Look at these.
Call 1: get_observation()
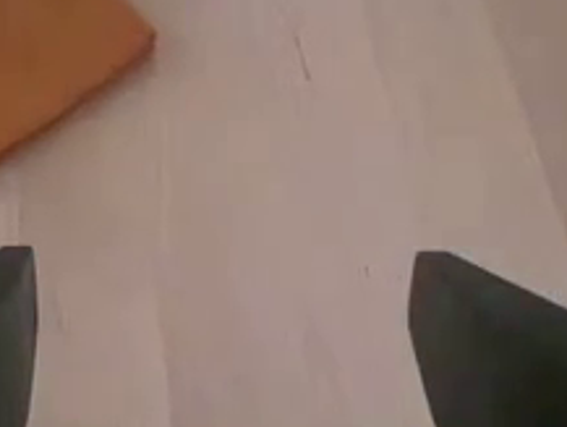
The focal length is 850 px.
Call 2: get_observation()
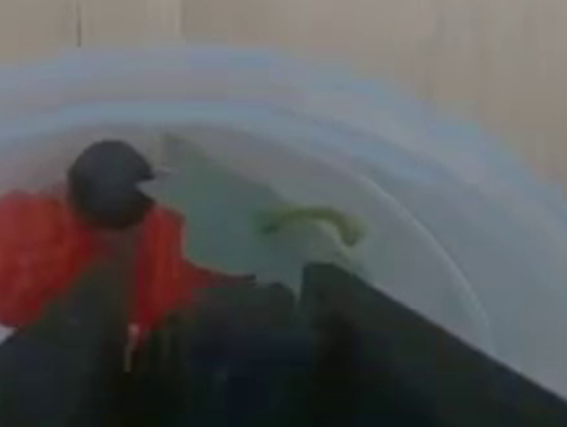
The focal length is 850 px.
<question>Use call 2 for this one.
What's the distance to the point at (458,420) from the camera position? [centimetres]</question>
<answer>7 cm</answer>
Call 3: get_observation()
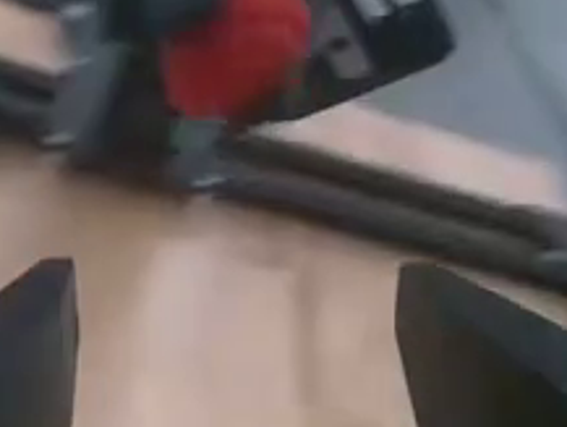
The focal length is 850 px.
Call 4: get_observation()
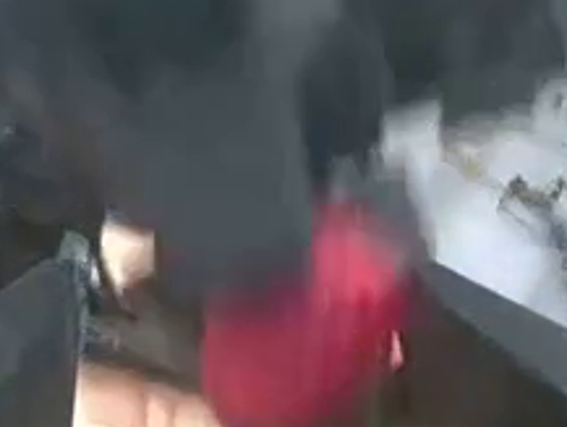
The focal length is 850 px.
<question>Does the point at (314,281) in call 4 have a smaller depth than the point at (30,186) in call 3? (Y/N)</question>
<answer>Y</answer>
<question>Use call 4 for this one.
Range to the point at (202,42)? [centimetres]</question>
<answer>14 cm</answer>
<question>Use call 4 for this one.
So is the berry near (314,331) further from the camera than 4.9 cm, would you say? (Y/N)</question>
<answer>Y</answer>
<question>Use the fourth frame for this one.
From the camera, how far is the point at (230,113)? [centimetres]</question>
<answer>12 cm</answer>
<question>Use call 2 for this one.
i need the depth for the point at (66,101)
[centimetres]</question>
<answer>15 cm</answer>
